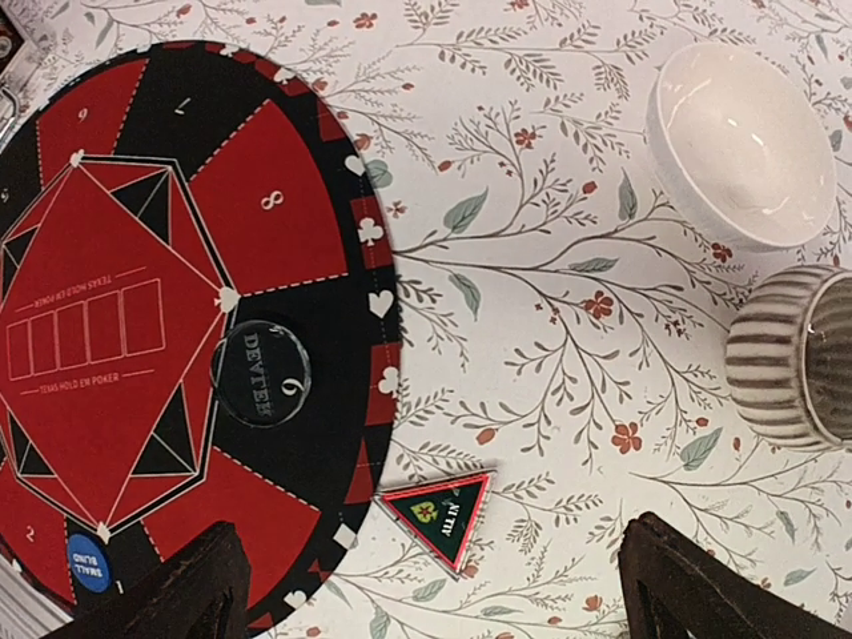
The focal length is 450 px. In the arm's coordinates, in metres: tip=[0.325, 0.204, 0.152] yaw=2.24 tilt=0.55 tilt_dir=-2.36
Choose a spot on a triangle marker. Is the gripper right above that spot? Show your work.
Triangle marker: at (439, 513)
Going straight down, the gripper lands at: (451, 443)
Error right in the image ≈ -0.007 m
Error up in the image ≈ -0.039 m
Image right, in the arm's axes = (cos(yaw), sin(yaw)) = (cos(2.24), sin(2.24)) = (-0.620, 0.784)
Image up, in the arm's axes = (-sin(yaw), cos(yaw)) = (-0.784, -0.620)
Move = error right * image right + error up * image up = -0.007 * (-0.620, 0.784) + (-0.039) * (-0.784, -0.620) = (0.035, 0.019) m
New position = tip + move = (0.325, 0.204) + (0.035, 0.019) = (0.360, 0.223) m
Distance to move = sqrt(0.035^2 + 0.019^2) = 0.040 m
Lined up (within 0.02 m)? 0.040 >= 0.02, so no
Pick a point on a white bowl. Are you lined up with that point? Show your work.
White bowl: at (735, 136)
Going straight down, the gripper lands at: (451, 443)
Error right in the image ≈ 0.177 m
Error up in the image ≈ 0.167 m
Image right, in the arm's axes = (cos(yaw), sin(yaw)) = (cos(2.24), sin(2.24)) = (-0.620, 0.784)
Image up, in the arm's axes = (-sin(yaw), cos(yaw)) = (-0.784, -0.620)
Move = error right * image right + error up * image up = 0.177 * (-0.620, 0.784) + 0.167 * (-0.784, -0.620) = (-0.241, 0.035) m
New position = tip + move = (0.325, 0.204) + (-0.241, 0.035) = (0.084, 0.239) m
Distance to move = sqrt((-0.241)^2 + 0.035^2) = 0.244 m
Lined up (within 0.02 m)? 0.244 >= 0.02, so no
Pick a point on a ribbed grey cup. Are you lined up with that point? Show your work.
Ribbed grey cup: at (788, 358)
Going straight down, the gripper lands at: (451, 443)
Error right in the image ≈ 0.159 m
Error up in the image ≈ 0.036 m
Image right, in the arm's axes = (cos(yaw), sin(yaw)) = (cos(2.24), sin(2.24)) = (-0.620, 0.784)
Image up, in the arm's axes = (-sin(yaw), cos(yaw)) = (-0.784, -0.620)
Move = error right * image right + error up * image up = 0.159 * (-0.620, 0.784) + 0.036 * (-0.784, -0.620) = (-0.127, 0.102) m
New position = tip + move = (0.325, 0.204) + (-0.127, 0.102) = (0.198, 0.306) m
Distance to move = sqrt((-0.127)^2 + 0.102^2) = 0.163 m
Lined up (within 0.02 m)? 0.163 >= 0.02, so no
